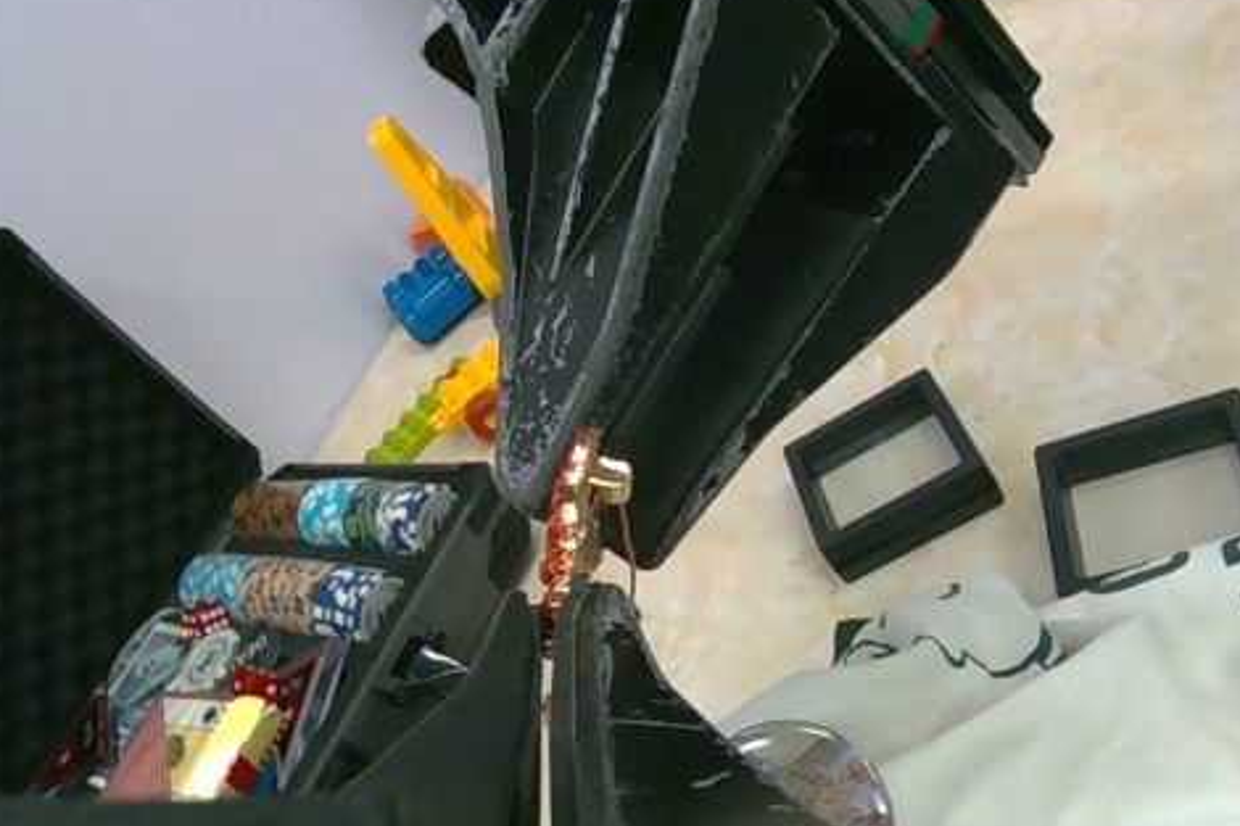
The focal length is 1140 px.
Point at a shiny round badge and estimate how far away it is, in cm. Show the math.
Position in the image: (803, 756)
Opposite edges: (761, 724), (892, 822)
Size in the image = √((892 - 761)² + (822 - 724)²) = 164 px
True size ≈ 3.4 cm
Depth = focal length · true size / size in the image = 1140 · 3.4 / 164 = 23.6 cm
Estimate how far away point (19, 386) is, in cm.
59.8
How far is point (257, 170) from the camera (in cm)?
78.6
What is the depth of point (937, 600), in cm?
29.7
